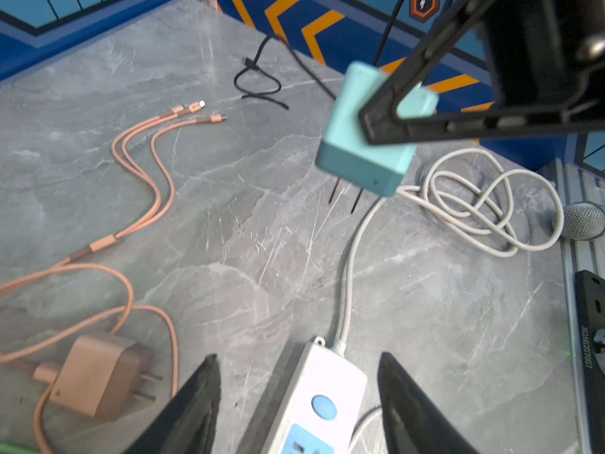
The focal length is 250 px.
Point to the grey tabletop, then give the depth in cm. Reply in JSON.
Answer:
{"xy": [260, 255], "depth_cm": 26.3}

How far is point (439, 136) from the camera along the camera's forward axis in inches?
3.85

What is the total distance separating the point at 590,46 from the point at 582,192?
19.92 inches

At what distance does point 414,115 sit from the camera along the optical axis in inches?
4.06

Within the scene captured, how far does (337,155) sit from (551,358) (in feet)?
1.102

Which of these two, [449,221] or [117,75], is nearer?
[449,221]

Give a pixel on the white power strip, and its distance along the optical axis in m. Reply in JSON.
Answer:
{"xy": [323, 389], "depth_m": 0.195}

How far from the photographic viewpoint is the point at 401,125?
102 mm

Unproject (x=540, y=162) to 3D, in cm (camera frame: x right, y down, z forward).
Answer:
(42.8, -10.9, 45.7)

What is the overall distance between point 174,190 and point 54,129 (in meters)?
0.162

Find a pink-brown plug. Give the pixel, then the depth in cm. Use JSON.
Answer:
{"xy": [104, 373], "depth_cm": 17.2}

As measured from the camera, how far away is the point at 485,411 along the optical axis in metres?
0.238

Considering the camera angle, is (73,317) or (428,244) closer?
(73,317)

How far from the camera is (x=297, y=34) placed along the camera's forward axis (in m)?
0.498

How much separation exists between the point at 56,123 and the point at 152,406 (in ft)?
1.005

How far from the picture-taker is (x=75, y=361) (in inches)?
6.76

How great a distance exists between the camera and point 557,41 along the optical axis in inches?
3.18

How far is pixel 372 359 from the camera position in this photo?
9.41 inches

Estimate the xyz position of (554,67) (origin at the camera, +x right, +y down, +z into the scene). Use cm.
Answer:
(8.3, -4.9, 8.3)

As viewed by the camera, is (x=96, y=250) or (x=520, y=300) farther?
(x=520, y=300)
